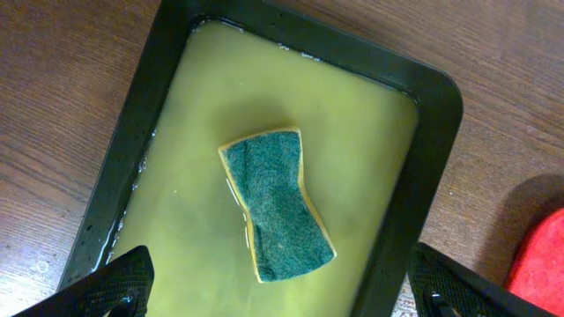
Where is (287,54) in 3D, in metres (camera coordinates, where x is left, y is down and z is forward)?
(-0.003, -0.074, 0.202)

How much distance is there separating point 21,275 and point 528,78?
39.6 cm

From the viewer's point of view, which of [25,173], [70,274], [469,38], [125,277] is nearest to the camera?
[125,277]

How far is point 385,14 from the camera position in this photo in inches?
8.31

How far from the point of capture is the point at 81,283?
0.067 metres

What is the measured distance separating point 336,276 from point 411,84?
0.145 metres

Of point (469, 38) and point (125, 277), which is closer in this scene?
point (125, 277)

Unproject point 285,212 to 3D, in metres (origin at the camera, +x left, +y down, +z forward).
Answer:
(-0.002, 0.033, 0.176)

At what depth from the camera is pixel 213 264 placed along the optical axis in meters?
0.200

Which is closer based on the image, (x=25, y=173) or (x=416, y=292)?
(x=416, y=292)

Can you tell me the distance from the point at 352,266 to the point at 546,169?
0.171 m

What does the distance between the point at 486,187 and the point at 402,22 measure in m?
0.141

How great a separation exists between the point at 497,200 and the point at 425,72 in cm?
12.4

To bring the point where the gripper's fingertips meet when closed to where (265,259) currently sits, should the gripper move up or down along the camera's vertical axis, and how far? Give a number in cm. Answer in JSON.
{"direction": "down", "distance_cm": 2.9}

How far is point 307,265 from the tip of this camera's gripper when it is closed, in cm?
8.8

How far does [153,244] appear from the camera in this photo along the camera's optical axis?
19.7cm

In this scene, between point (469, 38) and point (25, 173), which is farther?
point (469, 38)

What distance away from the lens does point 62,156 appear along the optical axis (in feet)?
0.640

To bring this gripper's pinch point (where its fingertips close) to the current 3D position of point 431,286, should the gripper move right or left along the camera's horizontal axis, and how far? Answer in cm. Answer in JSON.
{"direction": "right", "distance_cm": 4.4}

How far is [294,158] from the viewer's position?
0.176 metres

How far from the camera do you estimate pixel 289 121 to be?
7.98 inches

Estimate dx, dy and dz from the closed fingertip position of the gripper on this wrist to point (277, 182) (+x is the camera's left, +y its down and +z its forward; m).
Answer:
(0.003, -0.019, 0.081)

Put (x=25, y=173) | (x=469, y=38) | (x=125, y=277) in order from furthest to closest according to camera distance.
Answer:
(x=469, y=38), (x=25, y=173), (x=125, y=277)

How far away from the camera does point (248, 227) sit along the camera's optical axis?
191 millimetres

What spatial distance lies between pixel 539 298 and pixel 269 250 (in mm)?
217

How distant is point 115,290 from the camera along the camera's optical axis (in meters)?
0.073

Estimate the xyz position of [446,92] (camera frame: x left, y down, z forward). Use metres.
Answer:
(-0.102, -0.042, 0.177)
